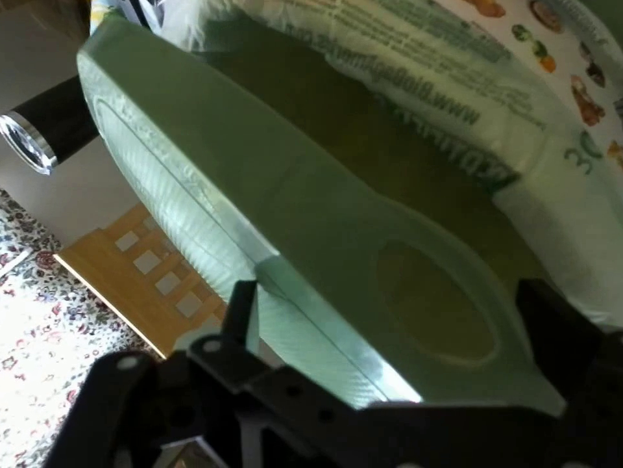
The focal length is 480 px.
Q1. Is the camera more than 0.3m away from the spot at <549, 396>? Reply YES or NO.
A1. NO

Q2. For this image, determine the depth of the spot at <143, 65>. Report lengths in meters.
A2. It's about 0.162m away.

Q3. What's the as-the-crow-flies distance from the spot at <549, 396> to the spot at <601, 349> (meters)?
A3. It's about 0.030m.

Q4. At what distance from the camera does the spot at <366, 28> appear (meters)?
A4. Looks like 0.169m.

Q5. How much depth separates the spot at <262, 286> from the spot at <97, 322> (meters)?
A5. Depth difference is 1.277m.

Q6. What's the difference between how far the spot at <184, 59> is and how far the spot at <601, 349> is from the camera (meters)?
A6. 0.046m.

Q7. how far is the spot at <366, 28> from the spot at <262, 286> in real life
Report lengths in meters.
A7. Estimated: 0.097m.

